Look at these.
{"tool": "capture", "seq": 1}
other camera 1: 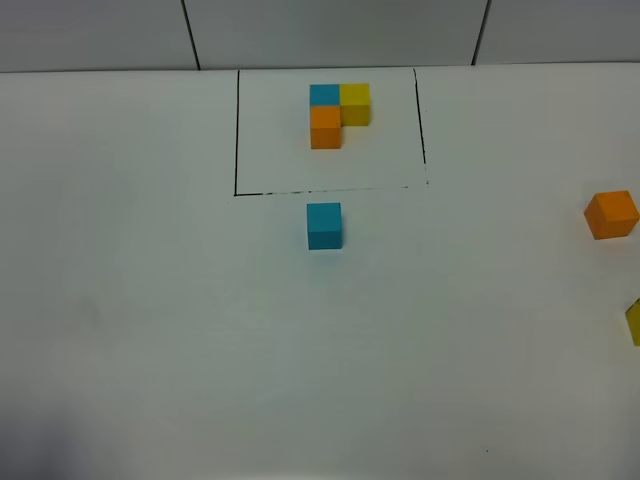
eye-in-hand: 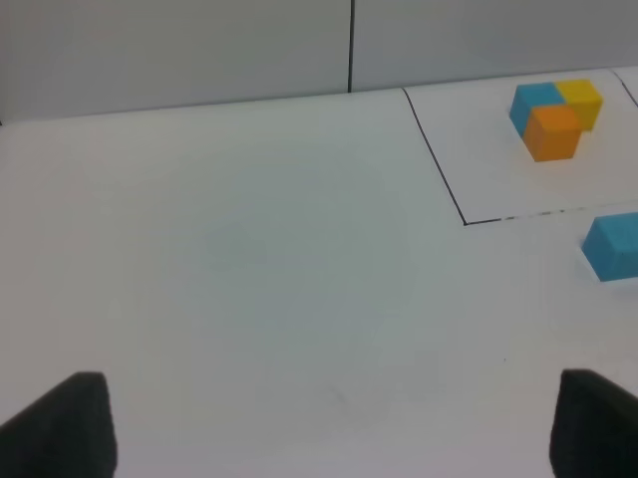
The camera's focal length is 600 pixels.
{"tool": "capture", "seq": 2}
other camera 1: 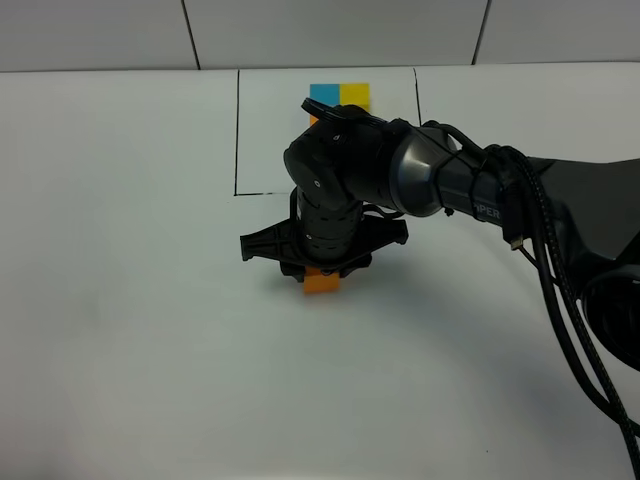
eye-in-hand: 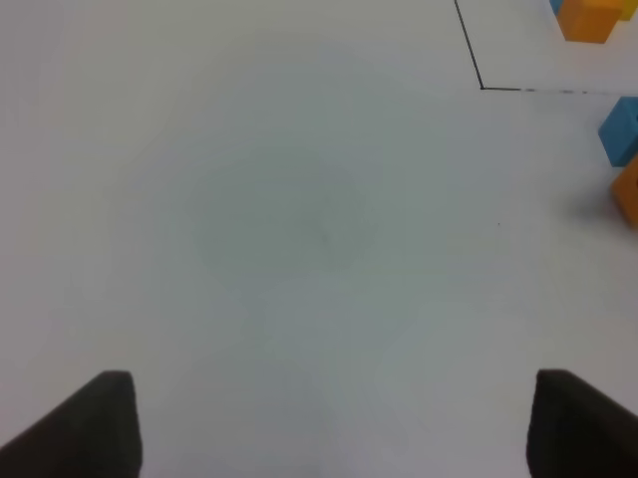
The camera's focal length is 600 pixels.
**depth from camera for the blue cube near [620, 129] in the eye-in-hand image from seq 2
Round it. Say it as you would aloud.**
Forty-seven centimetres

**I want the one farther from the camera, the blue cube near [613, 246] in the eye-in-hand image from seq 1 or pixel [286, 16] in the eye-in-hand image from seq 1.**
Pixel [286, 16] in the eye-in-hand image from seq 1

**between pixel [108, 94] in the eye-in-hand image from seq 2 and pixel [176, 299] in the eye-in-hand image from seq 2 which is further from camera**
Pixel [108, 94] in the eye-in-hand image from seq 2

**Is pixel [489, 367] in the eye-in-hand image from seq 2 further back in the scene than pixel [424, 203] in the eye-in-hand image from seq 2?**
No

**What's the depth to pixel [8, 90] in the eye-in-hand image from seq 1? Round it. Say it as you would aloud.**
Sixty-four centimetres

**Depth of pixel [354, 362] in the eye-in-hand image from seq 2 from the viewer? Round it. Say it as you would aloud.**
Thirty-seven centimetres

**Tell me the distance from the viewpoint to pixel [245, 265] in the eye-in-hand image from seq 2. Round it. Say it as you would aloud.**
Forty centimetres

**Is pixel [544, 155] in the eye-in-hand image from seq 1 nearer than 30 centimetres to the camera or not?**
No

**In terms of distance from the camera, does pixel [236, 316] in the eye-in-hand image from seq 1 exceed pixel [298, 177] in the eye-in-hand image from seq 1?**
No

